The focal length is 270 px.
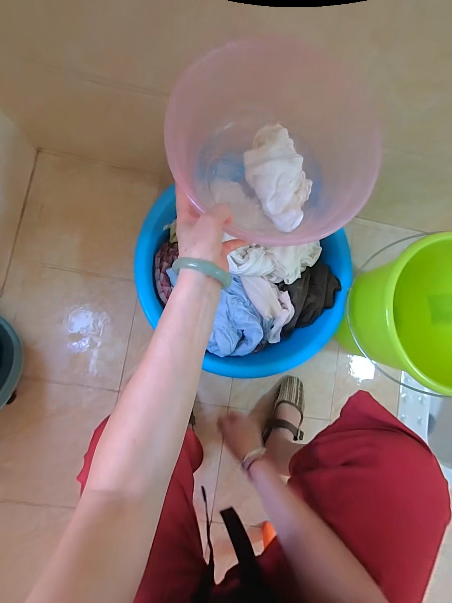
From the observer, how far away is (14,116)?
64.0 centimetres

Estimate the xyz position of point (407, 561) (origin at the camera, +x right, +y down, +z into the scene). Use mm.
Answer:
(213, 305, 319)

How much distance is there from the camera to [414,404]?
81.7cm

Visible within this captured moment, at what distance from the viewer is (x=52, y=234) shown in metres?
0.75

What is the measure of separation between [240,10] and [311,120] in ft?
0.57

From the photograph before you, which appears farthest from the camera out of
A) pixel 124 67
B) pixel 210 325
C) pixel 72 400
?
pixel 72 400

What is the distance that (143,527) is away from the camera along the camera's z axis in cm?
22.8

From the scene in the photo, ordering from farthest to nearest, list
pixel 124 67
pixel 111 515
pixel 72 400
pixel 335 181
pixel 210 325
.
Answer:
1. pixel 72 400
2. pixel 124 67
3. pixel 335 181
4. pixel 210 325
5. pixel 111 515

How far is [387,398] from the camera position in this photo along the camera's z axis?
81.8 cm

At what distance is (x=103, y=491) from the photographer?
0.23 meters

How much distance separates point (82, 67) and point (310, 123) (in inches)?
17.25

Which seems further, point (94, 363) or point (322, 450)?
point (94, 363)

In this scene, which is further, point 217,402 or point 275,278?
point 217,402

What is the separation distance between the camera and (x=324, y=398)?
78.1cm

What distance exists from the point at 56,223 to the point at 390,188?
88.4 cm

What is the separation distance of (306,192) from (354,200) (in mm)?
94

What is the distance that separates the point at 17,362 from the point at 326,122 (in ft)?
2.65

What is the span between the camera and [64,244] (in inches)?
29.59

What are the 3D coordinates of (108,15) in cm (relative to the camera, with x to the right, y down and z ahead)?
(-18.5, -44.9, 42.7)

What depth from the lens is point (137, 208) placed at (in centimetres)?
76.1

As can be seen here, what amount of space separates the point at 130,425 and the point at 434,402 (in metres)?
1.13

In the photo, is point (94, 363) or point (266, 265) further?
point (94, 363)

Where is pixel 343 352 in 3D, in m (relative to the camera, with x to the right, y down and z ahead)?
(0.341, 0.148, 0.789)
